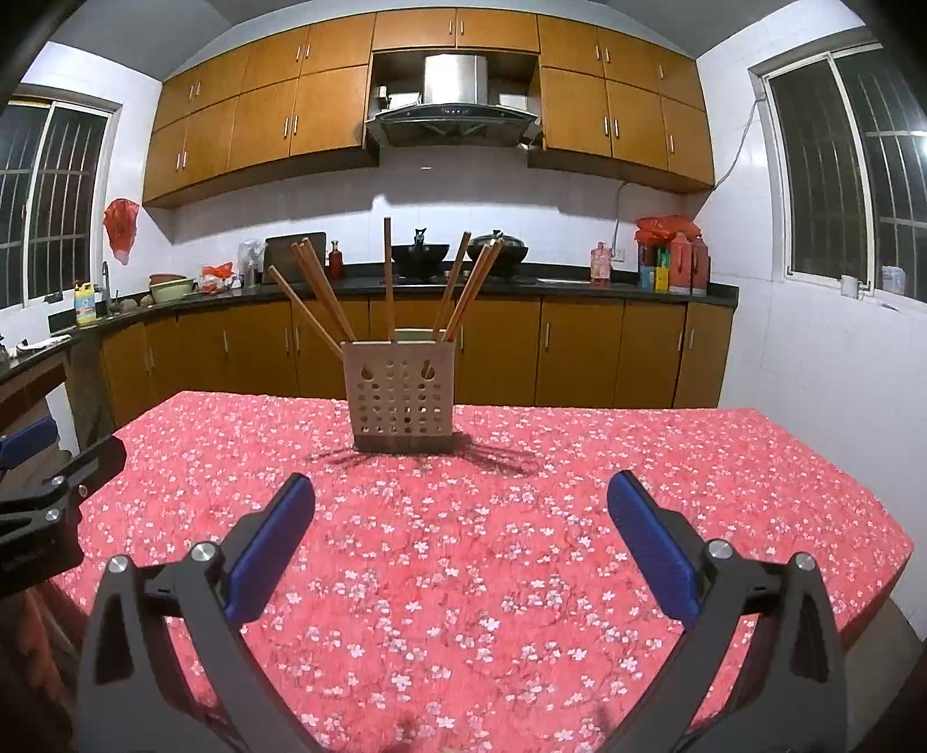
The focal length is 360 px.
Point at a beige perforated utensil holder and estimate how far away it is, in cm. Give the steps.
Position in the image: (400, 385)
Edges: (347, 398), (453, 397)
Apparent span = √((453 − 347)² + (398 − 397)²) = 106 px
True span ≈ 12.8 cm
Depth = focal length × true span / apparent span = 360 × 12.8 / 106 = 43.5 cm
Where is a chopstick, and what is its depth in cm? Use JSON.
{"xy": [310, 267], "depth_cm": 33.8}
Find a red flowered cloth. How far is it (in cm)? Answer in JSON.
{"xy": [464, 599], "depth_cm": 22.8}
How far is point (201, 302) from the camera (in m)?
1.450
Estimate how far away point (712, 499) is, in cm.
32.0
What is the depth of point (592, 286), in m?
1.637
